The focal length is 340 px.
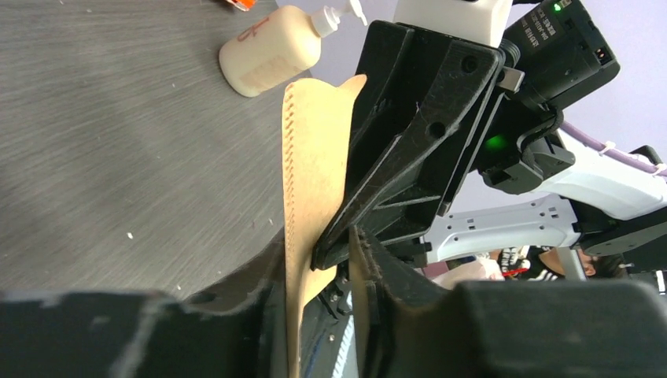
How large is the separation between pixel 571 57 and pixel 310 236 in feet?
0.626

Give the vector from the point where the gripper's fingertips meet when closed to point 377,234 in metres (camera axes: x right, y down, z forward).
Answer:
(0.026, 0.005, 0.027)

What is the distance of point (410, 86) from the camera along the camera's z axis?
0.583ft

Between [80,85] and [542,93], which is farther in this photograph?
[80,85]

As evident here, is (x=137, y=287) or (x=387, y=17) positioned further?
(x=387, y=17)

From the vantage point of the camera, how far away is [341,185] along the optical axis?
0.144 metres

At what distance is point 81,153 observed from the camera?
261 mm

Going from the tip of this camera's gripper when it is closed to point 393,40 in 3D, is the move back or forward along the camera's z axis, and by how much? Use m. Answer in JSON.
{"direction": "forward", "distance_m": 0.020}

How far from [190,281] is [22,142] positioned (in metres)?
0.164

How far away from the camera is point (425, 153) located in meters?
0.154

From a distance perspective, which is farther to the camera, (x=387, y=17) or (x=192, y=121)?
(x=387, y=17)

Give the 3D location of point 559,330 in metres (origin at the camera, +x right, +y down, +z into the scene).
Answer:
(0.021, 0.013, 0.032)

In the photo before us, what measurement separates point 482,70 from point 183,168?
294 millimetres

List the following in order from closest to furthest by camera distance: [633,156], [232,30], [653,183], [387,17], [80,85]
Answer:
[80,85] < [653,183] < [633,156] < [232,30] < [387,17]

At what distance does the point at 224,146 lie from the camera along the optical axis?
407 millimetres

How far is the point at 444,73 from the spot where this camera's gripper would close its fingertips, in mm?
90

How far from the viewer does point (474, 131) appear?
0.174 m

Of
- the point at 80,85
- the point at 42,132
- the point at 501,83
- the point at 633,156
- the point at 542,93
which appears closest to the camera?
the point at 501,83

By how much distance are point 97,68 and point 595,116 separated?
0.775 meters

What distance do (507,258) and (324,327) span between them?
56.2 cm

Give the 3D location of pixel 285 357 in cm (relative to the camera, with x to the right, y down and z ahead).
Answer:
(-1.3, 4.6, 9.3)

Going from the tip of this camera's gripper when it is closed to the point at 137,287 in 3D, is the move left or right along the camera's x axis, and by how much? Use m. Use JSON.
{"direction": "left", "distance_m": 0.153}

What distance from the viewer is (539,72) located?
0.210 metres

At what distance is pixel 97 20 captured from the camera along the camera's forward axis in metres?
0.306

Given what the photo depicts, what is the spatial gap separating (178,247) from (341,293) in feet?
0.898

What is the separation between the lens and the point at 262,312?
0.062m

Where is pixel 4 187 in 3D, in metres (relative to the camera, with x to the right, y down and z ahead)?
(-0.210, -0.002, 0.215)
